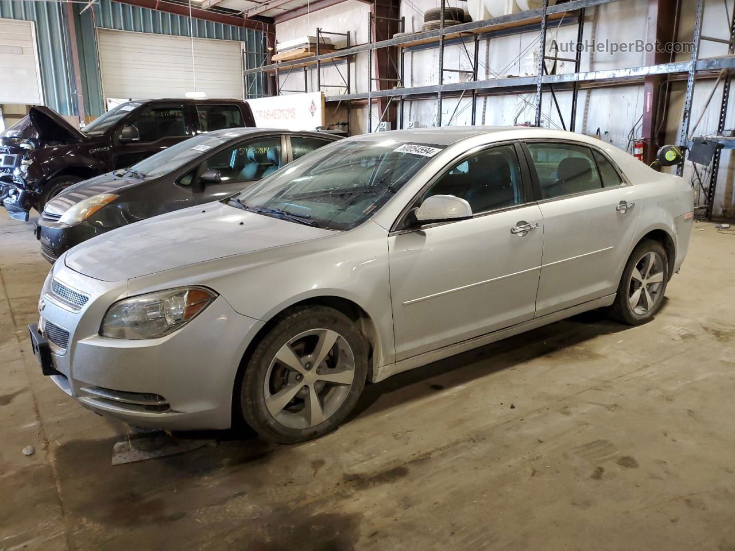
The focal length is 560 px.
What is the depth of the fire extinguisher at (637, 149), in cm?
869.5
